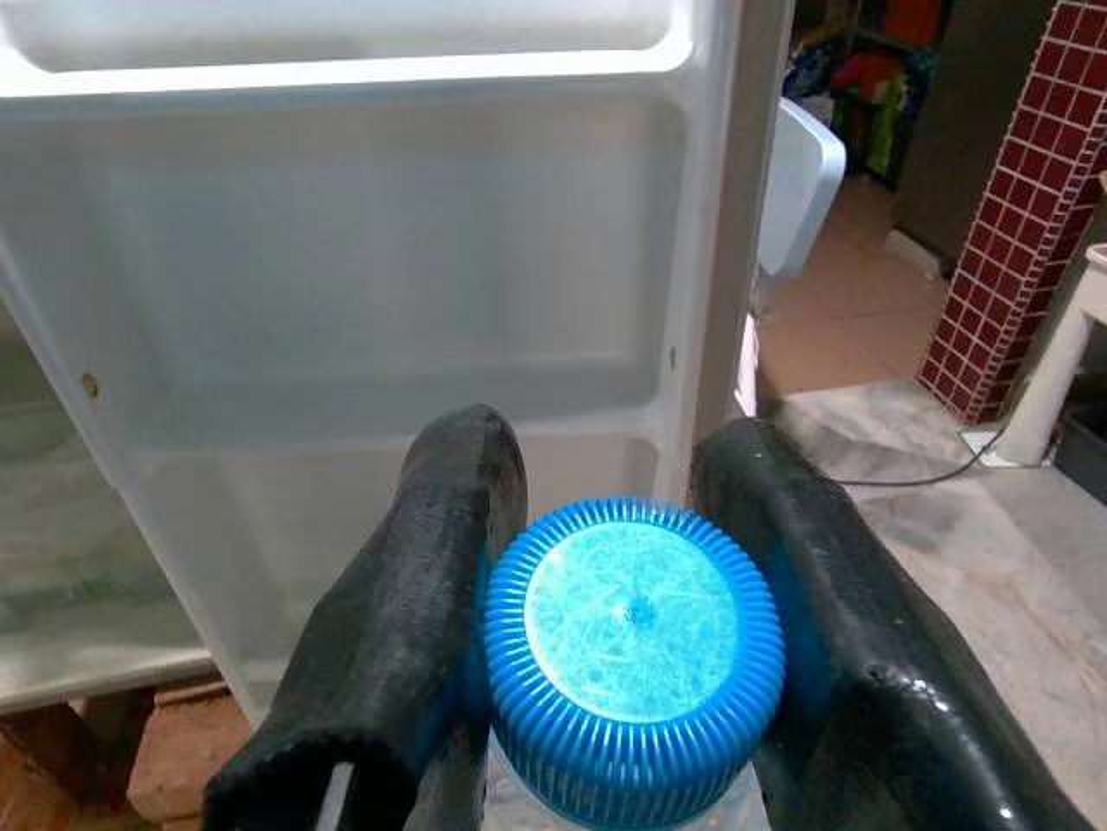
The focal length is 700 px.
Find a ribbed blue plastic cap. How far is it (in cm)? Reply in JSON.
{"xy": [635, 644], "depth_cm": 6.6}
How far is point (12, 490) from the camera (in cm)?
68.3
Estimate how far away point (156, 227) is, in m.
0.389
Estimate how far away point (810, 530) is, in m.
0.069
